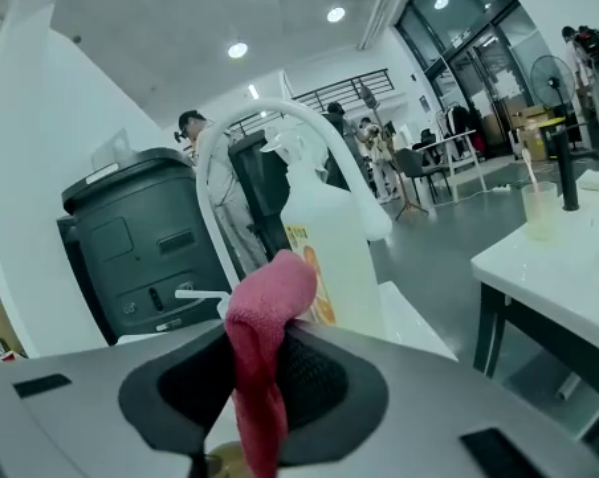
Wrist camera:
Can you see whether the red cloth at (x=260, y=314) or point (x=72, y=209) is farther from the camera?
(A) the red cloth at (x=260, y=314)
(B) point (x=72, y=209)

B

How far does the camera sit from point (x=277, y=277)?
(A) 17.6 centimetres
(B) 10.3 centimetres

B

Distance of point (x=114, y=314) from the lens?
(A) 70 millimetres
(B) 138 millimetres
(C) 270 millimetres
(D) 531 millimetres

D

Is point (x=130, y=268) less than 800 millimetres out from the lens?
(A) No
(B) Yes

B

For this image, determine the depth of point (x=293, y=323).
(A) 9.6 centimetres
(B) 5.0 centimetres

A

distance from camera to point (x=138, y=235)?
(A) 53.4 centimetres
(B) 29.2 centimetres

A

